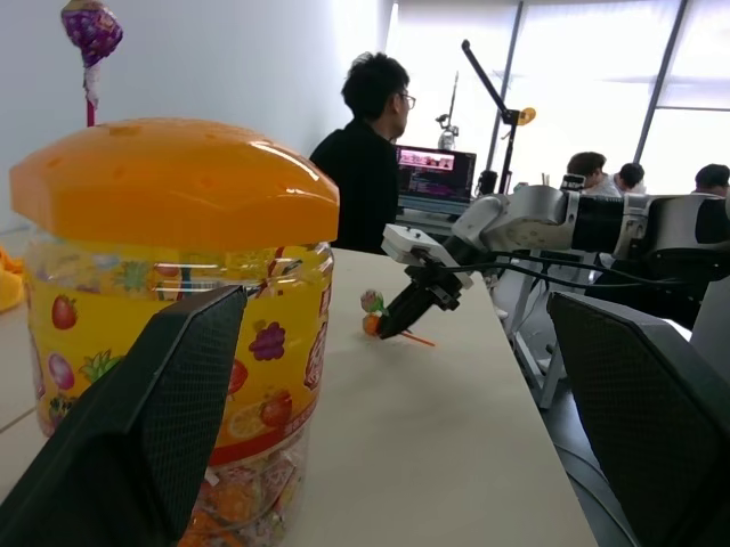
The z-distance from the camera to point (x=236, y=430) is 18.6 centimeters.
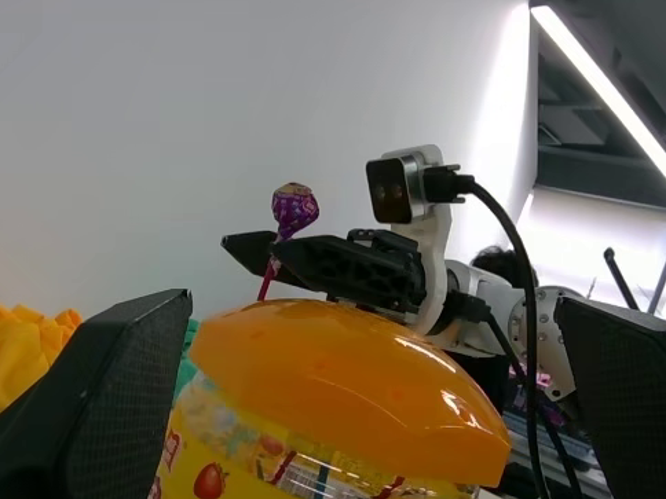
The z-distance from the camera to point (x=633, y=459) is 7.5 centimeters.
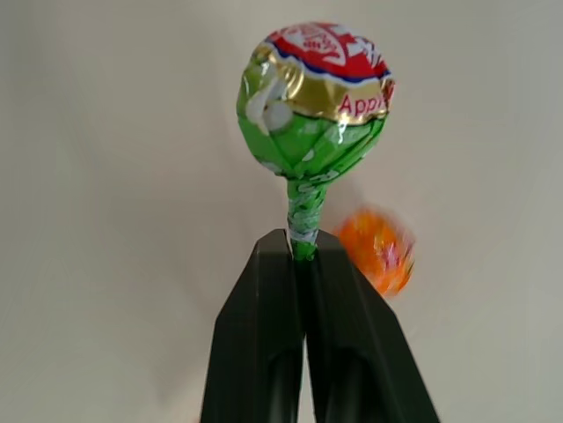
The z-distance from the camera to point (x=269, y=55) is 6.4 centimeters.
